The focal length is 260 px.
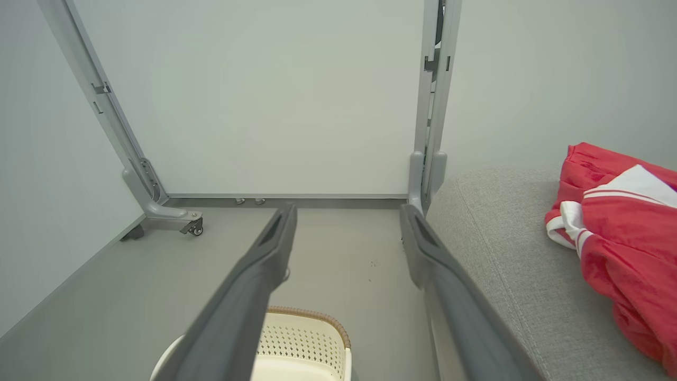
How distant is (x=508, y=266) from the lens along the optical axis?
0.302 metres

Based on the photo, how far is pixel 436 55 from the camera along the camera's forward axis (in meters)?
0.660

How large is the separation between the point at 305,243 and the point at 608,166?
28.16 inches

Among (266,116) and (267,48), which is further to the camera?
(266,116)

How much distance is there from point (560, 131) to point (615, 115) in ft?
0.447

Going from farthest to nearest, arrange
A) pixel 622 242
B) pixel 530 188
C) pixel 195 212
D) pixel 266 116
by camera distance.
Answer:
pixel 195 212, pixel 266 116, pixel 530 188, pixel 622 242

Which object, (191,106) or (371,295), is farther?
(191,106)

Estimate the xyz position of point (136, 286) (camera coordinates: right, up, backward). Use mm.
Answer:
(-596, -286, -750)

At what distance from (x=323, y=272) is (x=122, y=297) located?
1.918 ft

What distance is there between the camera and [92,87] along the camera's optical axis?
720 mm

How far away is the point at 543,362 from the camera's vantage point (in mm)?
220

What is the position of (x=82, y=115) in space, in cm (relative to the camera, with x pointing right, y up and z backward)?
(-70.8, 20.7, -68.9)

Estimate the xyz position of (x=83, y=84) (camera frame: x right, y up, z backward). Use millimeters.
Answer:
(-704, 292, -687)

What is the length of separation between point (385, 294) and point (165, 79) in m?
0.884

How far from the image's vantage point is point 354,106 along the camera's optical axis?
74.9 centimetres

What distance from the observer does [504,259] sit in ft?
1.020

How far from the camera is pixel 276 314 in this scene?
0.479 meters

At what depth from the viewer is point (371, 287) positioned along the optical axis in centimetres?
67.8

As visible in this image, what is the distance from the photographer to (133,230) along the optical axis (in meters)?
0.917

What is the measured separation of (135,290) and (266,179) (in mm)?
509

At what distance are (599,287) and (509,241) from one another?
12.0 cm

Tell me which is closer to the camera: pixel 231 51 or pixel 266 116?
pixel 231 51

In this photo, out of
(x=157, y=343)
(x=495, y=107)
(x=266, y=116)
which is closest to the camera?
(x=157, y=343)
